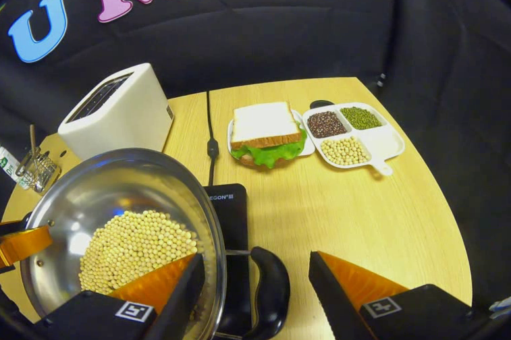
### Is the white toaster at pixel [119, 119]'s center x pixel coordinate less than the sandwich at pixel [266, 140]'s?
Yes

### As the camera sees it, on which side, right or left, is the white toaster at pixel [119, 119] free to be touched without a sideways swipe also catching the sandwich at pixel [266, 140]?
Left

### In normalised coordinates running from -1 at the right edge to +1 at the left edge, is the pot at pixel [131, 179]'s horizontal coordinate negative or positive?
Positive

